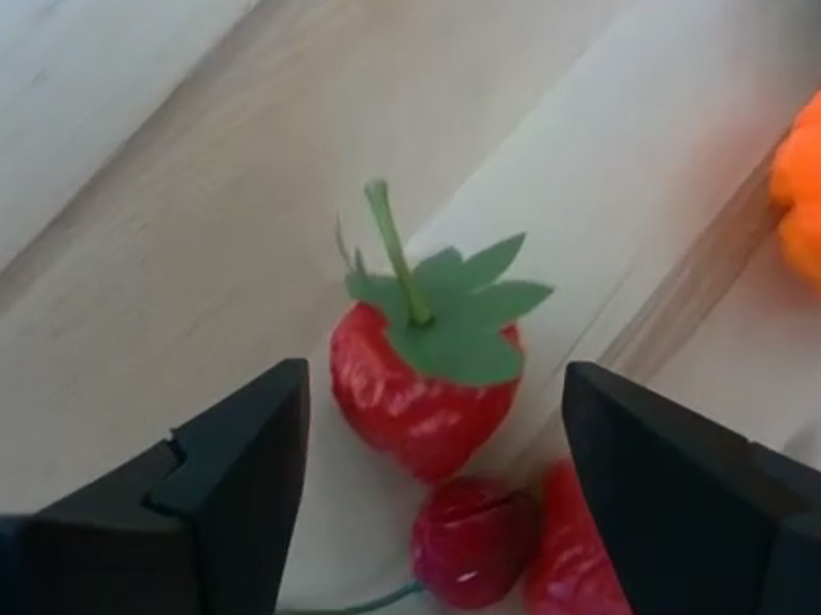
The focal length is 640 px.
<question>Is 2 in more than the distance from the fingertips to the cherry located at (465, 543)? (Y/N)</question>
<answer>Y</answer>
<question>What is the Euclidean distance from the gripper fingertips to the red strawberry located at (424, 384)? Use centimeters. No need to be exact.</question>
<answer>Approximately 1 cm.</answer>
